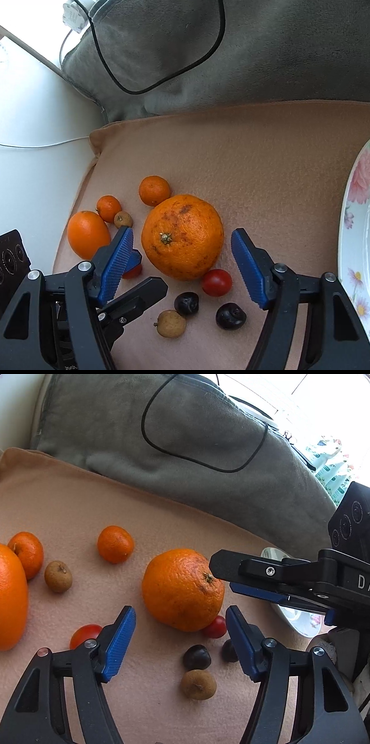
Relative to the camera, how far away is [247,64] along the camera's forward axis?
12.6 centimetres

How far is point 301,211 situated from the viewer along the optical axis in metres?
0.13

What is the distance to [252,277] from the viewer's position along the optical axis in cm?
7.3

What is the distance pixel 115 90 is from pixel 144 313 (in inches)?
13.08

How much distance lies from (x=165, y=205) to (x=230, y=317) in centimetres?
10.4

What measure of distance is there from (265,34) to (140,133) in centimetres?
25.8

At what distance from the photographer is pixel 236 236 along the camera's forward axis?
10.2cm

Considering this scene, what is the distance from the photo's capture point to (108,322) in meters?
0.08

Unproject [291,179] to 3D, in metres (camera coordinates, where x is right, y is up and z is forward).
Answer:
(0.093, 0.005, 0.143)

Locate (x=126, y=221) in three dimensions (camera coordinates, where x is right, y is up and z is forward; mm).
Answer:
(-75, -48, 225)

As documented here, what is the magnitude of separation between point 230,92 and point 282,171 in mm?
92

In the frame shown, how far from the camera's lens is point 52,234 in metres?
0.32

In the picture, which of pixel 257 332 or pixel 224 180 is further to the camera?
pixel 224 180

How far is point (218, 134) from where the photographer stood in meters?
0.21

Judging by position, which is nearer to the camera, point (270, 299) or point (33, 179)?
point (270, 299)

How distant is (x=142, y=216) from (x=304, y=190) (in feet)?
0.61

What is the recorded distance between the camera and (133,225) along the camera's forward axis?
0.23m

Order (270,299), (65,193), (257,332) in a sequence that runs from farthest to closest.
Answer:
1. (65,193)
2. (257,332)
3. (270,299)

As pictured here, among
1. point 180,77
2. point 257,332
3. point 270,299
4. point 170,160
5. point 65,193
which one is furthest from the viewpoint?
point 65,193

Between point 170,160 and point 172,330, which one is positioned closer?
point 172,330

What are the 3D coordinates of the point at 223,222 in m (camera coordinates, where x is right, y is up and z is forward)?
(0.036, -0.035, 0.167)

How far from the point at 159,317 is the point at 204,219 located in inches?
3.98

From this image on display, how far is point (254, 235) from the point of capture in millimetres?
145
